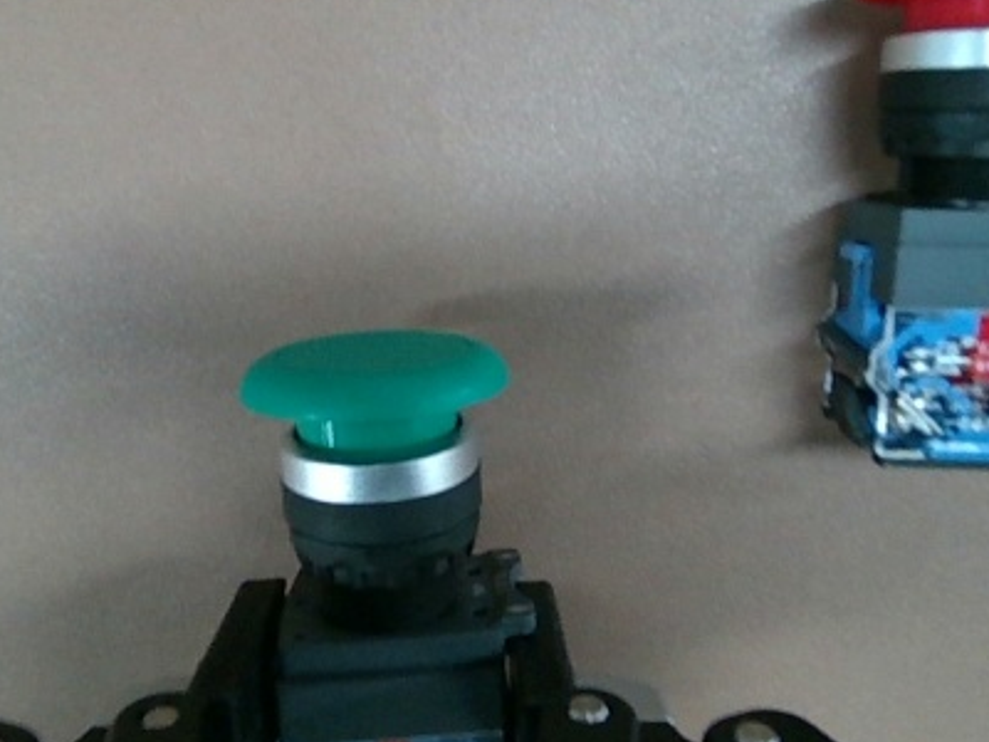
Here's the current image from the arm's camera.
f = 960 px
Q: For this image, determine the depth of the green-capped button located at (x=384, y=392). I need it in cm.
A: Close to 12.9cm.
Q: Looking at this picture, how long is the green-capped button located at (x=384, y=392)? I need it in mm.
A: My estimate is 36mm.
